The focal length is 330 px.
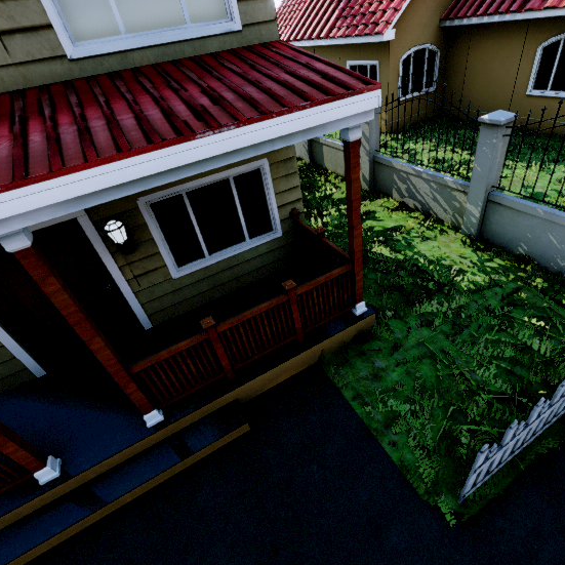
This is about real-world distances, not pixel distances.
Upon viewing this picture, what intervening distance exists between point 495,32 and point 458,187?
8.34m

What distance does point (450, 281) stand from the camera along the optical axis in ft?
18.8

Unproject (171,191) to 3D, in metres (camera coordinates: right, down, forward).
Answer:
(-1.55, -1.29, 4.71)

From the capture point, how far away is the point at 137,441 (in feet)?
13.4

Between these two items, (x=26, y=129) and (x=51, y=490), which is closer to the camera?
(x=26, y=129)

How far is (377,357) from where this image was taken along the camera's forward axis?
15.9 feet

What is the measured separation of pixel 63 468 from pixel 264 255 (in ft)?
13.1

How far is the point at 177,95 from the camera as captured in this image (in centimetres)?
322

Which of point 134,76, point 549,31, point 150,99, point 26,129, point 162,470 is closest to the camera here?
point 26,129

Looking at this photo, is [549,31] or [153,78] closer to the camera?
[153,78]

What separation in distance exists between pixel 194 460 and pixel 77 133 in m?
3.72

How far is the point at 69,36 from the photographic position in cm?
351

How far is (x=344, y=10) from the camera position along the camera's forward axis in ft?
42.2

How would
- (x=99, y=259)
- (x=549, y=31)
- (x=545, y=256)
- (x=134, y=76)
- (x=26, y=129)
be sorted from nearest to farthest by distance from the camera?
1. (x=26, y=129)
2. (x=134, y=76)
3. (x=99, y=259)
4. (x=545, y=256)
5. (x=549, y=31)

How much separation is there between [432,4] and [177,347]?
14.3 meters

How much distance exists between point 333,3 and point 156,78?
46.4ft

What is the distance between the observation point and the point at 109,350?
3.45 metres

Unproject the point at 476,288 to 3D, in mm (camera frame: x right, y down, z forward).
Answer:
(3404, 105, 5567)

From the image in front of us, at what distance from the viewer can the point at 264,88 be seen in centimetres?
317

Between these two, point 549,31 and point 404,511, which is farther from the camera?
point 549,31

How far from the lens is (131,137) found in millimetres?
2675

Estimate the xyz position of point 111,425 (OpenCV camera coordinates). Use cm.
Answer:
(-216, 181, 433)

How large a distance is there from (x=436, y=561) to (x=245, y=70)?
5351mm
